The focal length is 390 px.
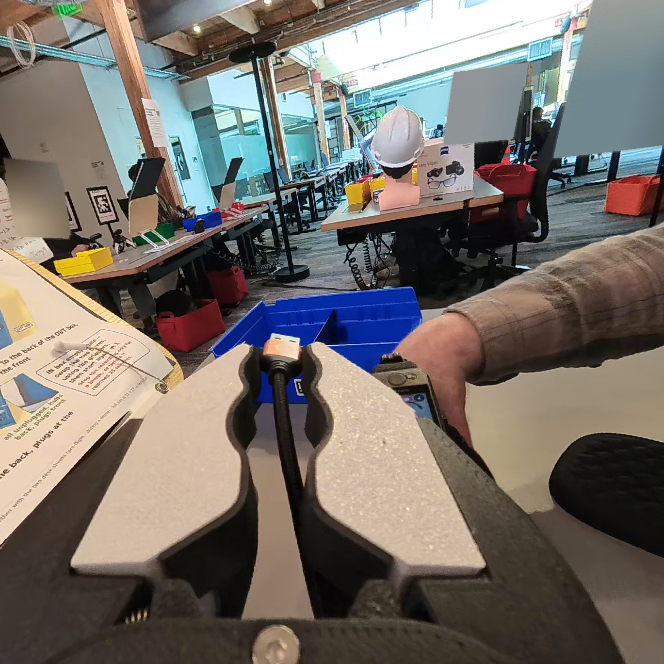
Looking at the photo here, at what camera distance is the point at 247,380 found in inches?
4.15

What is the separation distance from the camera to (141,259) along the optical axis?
2379mm

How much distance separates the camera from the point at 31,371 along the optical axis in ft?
0.872

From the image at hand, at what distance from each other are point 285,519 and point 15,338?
0.982 feet

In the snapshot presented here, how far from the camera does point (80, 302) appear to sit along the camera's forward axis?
0.357 meters

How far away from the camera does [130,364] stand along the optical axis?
1.037 feet

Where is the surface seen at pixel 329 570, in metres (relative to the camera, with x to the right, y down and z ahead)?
(-0.001, 0.046, 0.070)

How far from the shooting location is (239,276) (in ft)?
12.039

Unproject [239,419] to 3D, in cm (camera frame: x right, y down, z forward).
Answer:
(-2.3, 2.2, 9.3)

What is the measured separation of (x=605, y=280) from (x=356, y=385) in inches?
13.26

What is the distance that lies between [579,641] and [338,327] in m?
0.678

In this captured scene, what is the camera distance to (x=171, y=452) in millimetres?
76

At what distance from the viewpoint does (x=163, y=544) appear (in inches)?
2.28

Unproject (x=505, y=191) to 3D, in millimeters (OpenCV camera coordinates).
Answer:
(935, -748, 2452)

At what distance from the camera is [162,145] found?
4335 mm

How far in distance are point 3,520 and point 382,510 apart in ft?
0.753

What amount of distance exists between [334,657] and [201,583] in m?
0.030

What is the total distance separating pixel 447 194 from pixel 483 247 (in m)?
0.704
